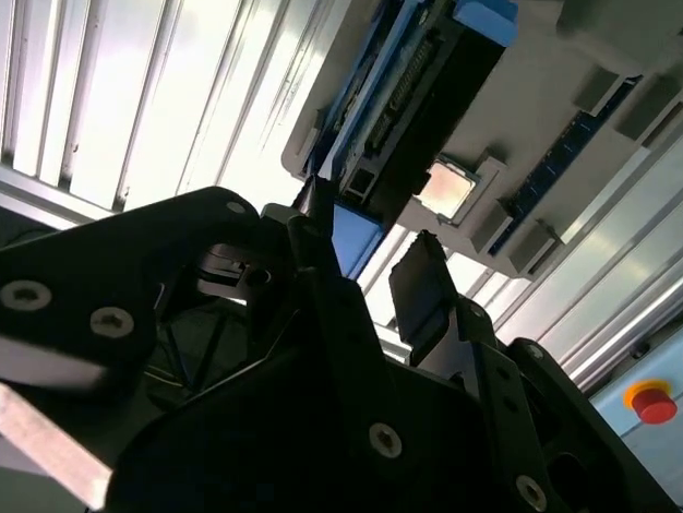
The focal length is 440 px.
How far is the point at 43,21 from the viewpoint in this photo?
0.857 ft

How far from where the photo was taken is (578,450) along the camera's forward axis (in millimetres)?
91

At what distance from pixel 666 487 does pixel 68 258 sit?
1.913ft

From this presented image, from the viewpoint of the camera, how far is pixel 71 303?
0.064 metres

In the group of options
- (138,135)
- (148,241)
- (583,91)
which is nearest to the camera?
(148,241)

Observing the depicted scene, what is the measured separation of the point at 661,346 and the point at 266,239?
37.7 cm

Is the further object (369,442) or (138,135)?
(138,135)

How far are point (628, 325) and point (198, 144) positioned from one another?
15.05 inches

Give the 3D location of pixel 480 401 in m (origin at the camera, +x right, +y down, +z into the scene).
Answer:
(0.027, 0.028, 0.083)

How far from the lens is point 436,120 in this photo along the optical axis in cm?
13.4

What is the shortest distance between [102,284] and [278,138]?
0.241m

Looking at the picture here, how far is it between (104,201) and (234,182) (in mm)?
102

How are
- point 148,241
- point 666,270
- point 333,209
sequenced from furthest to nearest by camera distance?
point 666,270 > point 333,209 > point 148,241

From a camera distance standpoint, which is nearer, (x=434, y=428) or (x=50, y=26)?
(x=434, y=428)

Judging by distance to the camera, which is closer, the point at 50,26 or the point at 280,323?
the point at 280,323

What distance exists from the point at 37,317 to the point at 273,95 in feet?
0.813

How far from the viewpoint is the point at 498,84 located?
263 mm

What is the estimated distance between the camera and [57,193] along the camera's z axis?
31.8 centimetres

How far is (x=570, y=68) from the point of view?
0.845 feet

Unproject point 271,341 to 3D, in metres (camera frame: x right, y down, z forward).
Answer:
(-0.015, 0.018, 0.094)

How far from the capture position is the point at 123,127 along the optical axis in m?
0.294

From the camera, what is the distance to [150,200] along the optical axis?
0.324m

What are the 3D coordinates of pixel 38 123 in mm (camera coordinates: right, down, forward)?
(-208, -91, 294)
